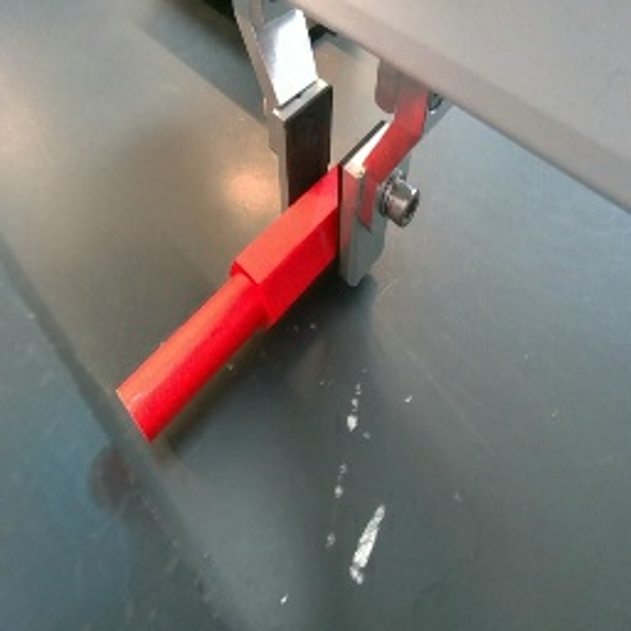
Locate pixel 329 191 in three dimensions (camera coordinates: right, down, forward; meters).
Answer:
(0.008, -0.036, 0.148)

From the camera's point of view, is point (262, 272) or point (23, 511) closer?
point (23, 511)

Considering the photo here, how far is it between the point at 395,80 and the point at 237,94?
0.117 meters

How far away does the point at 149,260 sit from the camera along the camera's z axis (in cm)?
15.5

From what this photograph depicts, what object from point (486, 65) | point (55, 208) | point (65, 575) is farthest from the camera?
point (55, 208)

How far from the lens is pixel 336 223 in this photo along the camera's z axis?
0.146m

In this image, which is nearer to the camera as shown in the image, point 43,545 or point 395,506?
point 43,545

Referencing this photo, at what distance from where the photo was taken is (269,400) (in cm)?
12.9

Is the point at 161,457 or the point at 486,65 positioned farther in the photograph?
the point at 161,457

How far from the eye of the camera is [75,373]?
0.132 meters

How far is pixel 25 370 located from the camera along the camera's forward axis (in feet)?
0.376

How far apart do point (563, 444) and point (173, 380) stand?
0.417 feet

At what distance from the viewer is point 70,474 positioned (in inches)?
3.92

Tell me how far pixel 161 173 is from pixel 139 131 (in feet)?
0.096

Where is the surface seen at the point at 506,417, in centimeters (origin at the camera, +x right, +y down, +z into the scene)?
(6.6, 2.6, 12.7)

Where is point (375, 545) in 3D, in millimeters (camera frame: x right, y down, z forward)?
(19, 50, 109)

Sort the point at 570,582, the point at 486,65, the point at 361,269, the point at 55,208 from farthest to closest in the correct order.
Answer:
the point at 55,208, the point at 361,269, the point at 570,582, the point at 486,65

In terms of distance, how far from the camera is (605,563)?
0.108 meters

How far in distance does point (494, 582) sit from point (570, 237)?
0.383ft

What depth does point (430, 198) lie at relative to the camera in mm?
173

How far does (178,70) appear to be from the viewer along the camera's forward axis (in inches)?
8.49

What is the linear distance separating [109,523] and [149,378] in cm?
3.6
